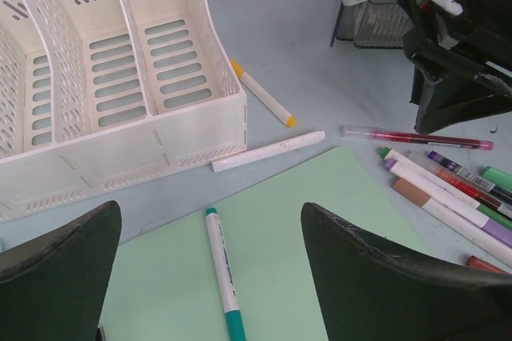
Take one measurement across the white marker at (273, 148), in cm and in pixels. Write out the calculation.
Actual size ~ 12.1 cm
Opposite edges: (213, 167), (324, 134)
Size in the image = sqrt((324 - 213)**2 + (167 - 134)**2) = 116 px
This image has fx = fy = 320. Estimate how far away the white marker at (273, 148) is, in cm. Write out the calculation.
Depth = focal length * actual size / size in the image = 320 * 12.1 / 116 = 33.4 cm
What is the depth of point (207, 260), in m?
0.286
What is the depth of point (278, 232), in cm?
29.3
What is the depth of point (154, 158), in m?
0.302
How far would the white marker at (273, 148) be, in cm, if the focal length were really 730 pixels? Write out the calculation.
Depth = focal length * actual size / size in the image = 730 * 12.1 / 116 = 76.1 cm
